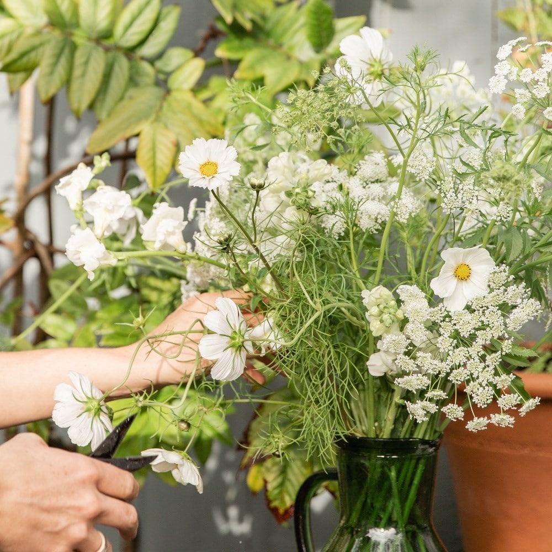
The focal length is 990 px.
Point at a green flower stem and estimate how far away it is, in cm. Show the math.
Position in the image: (397, 195)
Edge pixels: (373, 285), (418, 91)
Size in the image = √((418 - 373)² + (285 - 91)²) = 199 px
Actual size ≈ 18.0 cm
Depth = focal length · actual size / size in the image = 990 · 18.0 / 199 = 89.5 cm
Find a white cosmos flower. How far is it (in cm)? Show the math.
Position in the image: (226, 340)
Edge pixels: (223, 297), (228, 380)
Size in the image = √((228 - 223)² + (380 - 297)²) = 83 px
Actual size ≈ 7.2 cm
Depth = focal length · actual size / size in the image = 990 · 7.2 / 83 = 85.9 cm
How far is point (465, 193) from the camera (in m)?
0.849
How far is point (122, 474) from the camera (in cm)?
96.3
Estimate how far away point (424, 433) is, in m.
0.963
